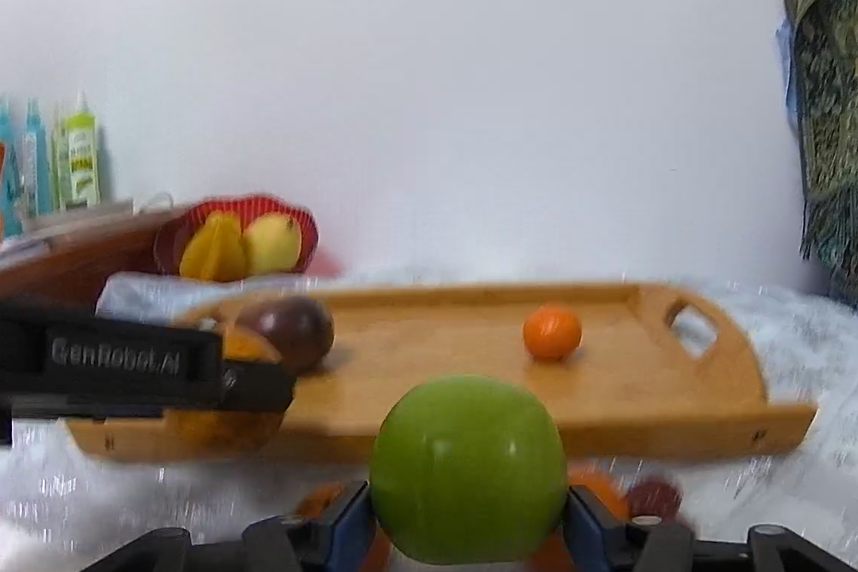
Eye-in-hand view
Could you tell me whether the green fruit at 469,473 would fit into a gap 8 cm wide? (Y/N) Y
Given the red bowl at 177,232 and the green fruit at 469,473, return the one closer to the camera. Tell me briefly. The green fruit is closer to the camera.
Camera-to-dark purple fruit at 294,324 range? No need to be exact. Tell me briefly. Around 32 cm.
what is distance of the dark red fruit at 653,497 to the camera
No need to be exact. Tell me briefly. About 20 cm.
